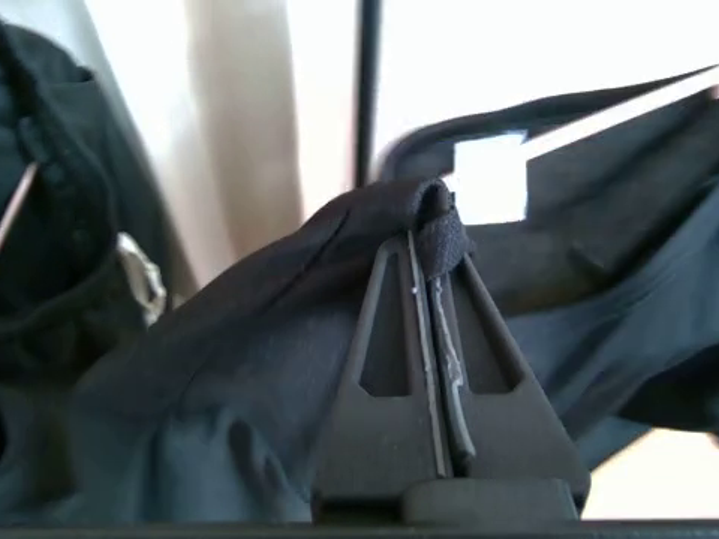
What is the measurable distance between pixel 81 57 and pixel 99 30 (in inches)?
1.30

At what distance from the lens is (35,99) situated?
368 mm

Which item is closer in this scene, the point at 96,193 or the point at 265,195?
the point at 96,193

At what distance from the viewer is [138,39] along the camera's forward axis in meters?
0.538

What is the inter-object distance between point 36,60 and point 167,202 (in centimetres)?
29.1

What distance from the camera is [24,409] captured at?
1.001ft

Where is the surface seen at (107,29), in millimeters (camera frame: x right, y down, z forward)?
(-257, -246, 511)

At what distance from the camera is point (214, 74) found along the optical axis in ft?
2.020

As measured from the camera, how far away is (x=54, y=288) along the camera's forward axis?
1.293ft

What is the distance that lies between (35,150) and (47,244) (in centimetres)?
7.3

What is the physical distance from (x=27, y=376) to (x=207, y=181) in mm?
459

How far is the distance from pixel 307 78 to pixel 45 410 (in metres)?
0.485

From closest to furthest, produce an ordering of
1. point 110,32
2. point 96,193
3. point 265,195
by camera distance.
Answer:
point 96,193 < point 110,32 < point 265,195

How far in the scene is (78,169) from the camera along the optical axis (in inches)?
14.40

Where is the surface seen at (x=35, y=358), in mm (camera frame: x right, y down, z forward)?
(-203, 56, 316)

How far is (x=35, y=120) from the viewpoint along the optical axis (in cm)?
37.6

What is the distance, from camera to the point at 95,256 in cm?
35.1

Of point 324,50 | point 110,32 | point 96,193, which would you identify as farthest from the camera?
point 324,50

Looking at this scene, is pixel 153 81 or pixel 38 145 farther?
pixel 153 81

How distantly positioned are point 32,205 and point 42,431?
0.181 m

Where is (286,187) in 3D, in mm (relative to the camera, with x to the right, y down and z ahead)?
(-109, -125, 756)

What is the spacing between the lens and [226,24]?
0.570m

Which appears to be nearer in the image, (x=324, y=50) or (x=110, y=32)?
(x=110, y=32)
